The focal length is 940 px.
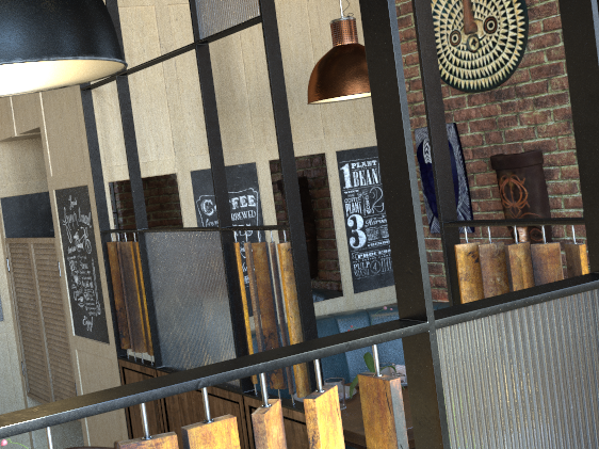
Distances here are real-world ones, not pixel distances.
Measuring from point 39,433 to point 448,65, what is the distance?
329 centimetres

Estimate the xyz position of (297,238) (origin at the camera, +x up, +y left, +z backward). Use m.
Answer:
(-0.04, 0.01, -2.98)

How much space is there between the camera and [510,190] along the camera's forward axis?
4.46 meters

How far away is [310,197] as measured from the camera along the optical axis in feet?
16.3

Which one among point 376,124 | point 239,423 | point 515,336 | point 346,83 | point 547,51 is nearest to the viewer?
point 376,124

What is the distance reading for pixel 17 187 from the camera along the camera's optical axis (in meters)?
5.68

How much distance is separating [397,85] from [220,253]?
2.37 meters

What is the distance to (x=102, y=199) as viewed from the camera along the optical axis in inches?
169

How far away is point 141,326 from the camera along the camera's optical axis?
13.5ft

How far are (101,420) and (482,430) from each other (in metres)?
3.76

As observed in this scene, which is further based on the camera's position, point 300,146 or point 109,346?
point 300,146

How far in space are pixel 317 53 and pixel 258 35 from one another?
359mm

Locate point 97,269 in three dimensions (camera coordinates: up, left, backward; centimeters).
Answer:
(-22, 96, -441)

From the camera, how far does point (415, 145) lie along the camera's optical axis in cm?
512

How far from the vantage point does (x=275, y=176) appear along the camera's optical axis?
191 inches

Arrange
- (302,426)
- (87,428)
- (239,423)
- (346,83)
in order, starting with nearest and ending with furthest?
(302,426) → (239,423) → (346,83) → (87,428)

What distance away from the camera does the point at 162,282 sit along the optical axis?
3865 mm

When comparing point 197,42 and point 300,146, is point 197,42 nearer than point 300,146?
Yes

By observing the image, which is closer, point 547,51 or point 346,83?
point 346,83

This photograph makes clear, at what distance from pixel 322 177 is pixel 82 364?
5.21 feet

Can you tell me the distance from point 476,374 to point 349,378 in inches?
143

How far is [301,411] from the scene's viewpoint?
3.07m

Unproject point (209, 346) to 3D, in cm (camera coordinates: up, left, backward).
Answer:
(-47, 34, -360)
